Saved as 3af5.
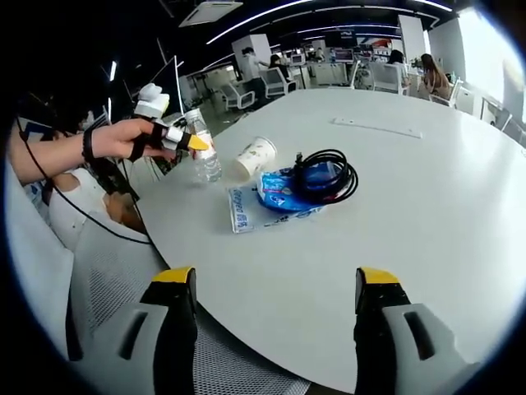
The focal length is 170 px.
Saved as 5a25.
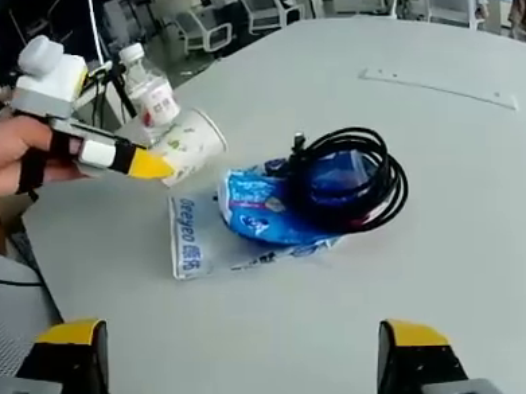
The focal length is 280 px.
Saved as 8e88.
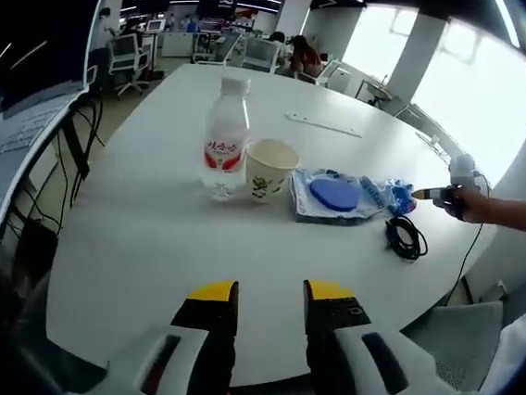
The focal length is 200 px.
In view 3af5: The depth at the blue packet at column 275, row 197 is two hundred fifty-three millimetres.
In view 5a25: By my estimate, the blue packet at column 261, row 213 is two hundred thirty-five millimetres from the camera.
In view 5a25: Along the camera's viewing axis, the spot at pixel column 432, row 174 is two hundred fifty-eight millimetres out.
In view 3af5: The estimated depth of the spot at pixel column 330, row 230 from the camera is two hundred thirty-two millimetres.
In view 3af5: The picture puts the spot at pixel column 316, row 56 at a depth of three thousand four hundred ninety-two millimetres.
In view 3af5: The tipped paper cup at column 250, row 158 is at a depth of three hundred forty-seven millimetres.
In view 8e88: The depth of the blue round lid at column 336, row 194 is three hundred thirty-nine millimetres.
